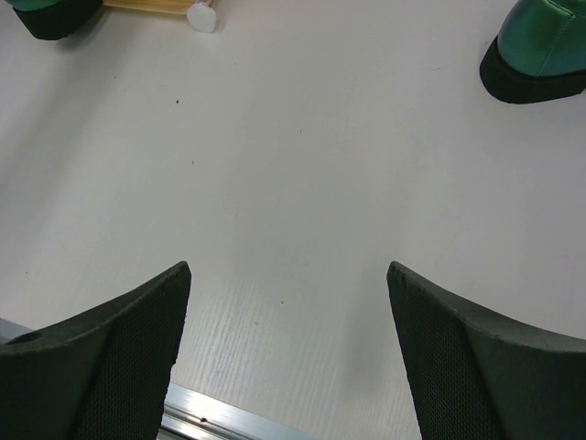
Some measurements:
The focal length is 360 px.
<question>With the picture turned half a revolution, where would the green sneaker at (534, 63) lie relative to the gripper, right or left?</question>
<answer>left</answer>
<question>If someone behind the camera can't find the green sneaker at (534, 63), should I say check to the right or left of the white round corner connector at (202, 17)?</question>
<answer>right</answer>
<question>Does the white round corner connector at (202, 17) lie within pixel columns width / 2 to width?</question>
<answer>no</answer>
